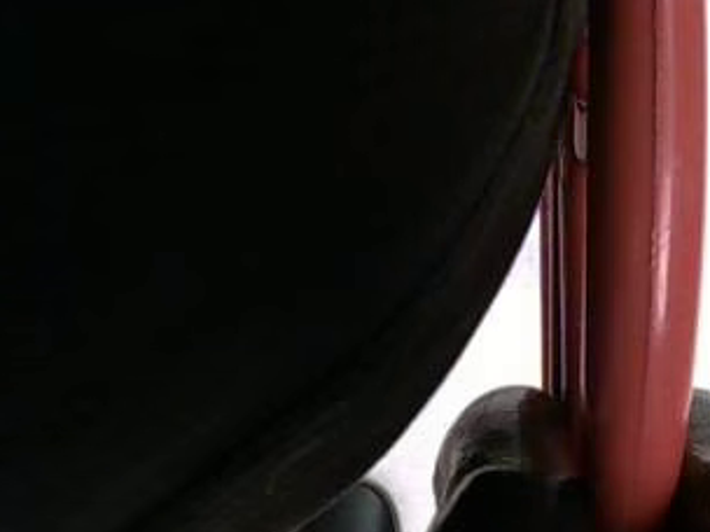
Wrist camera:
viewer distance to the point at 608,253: 6.6 centimetres.
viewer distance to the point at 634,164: 6.4 centimetres.
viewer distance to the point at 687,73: 6.6 centimetres.
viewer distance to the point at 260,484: 17.7 centimetres.
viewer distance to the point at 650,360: 6.7 centimetres.
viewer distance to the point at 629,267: 6.6 centimetres.
